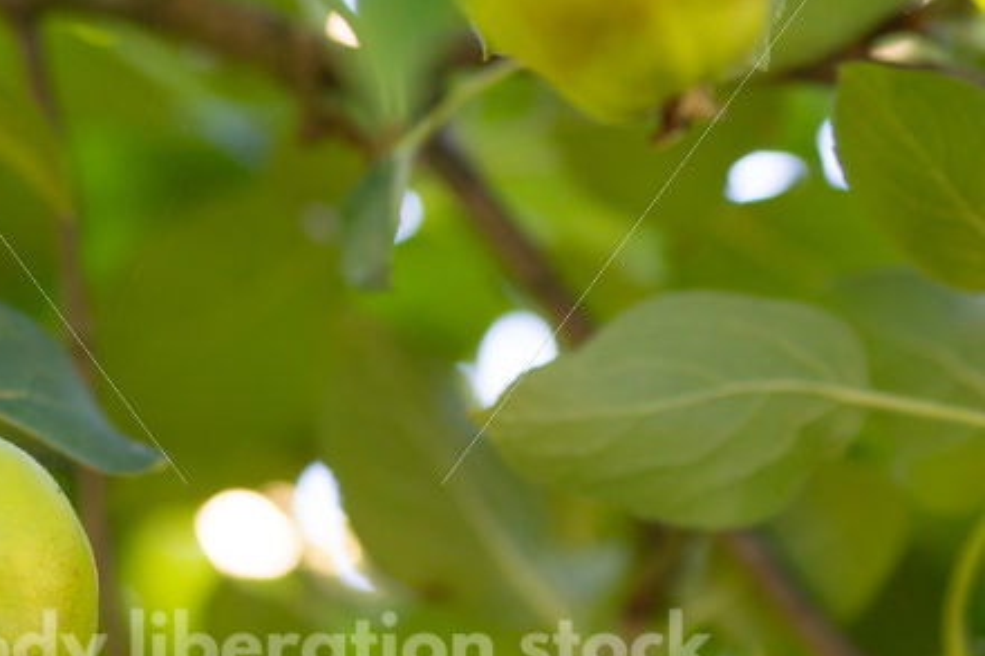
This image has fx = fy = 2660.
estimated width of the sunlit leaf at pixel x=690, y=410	3.9 cm
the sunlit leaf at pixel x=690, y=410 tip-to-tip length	6.3 cm
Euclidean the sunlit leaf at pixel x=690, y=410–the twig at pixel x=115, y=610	14.0 cm
